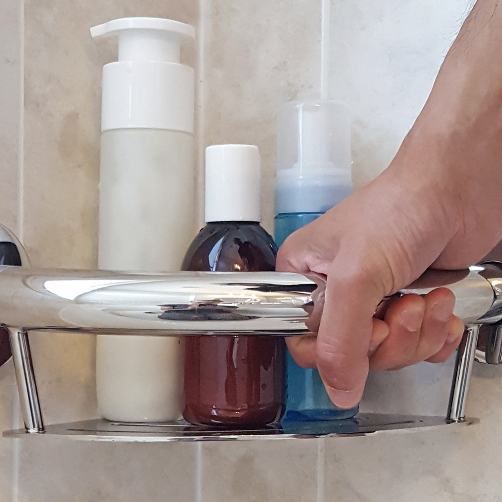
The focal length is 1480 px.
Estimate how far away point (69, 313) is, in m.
0.68
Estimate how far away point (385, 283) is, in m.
0.69
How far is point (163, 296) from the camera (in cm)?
67.2
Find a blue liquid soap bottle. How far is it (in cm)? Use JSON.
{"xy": [303, 206], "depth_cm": 78.0}
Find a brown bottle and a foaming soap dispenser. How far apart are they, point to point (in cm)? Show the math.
Brown bottle: pixel (232, 248), depth ≈ 74.8 cm
Foaming soap dispenser: pixel (144, 204), depth ≈ 77.1 cm
Offset in the image plane ≈ 5.1 cm
Depth offset = 77.1 - 74.8 = 2.3 cm
Distance = sqrt(offset in the image plane^2 + depth offset^2) = sqrt(5.1^2 + 2.3^2) = 5.6 cm
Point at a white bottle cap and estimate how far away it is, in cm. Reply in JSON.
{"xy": [147, 76], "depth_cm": 76.3}
